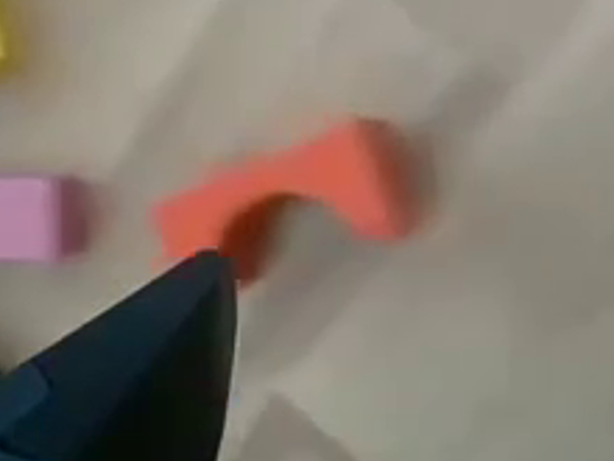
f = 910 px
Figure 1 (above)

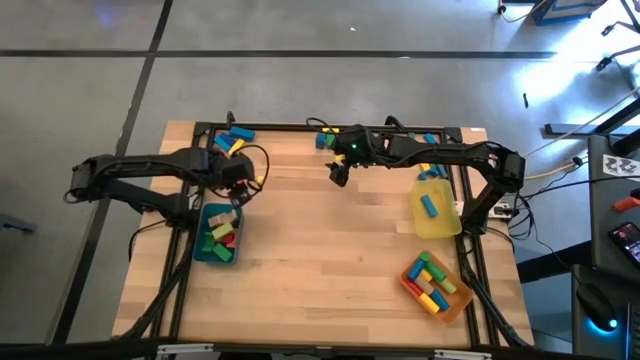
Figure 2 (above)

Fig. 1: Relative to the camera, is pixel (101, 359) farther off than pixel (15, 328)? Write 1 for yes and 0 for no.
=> 0
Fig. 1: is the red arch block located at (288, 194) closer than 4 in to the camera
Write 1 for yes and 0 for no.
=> 0
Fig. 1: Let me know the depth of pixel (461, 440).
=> approximately 9.7 in
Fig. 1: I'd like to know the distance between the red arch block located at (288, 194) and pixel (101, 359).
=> approximately 5.9 in
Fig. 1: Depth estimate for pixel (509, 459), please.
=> approximately 9.6 in
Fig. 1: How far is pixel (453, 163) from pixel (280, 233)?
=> approximately 2.1 in
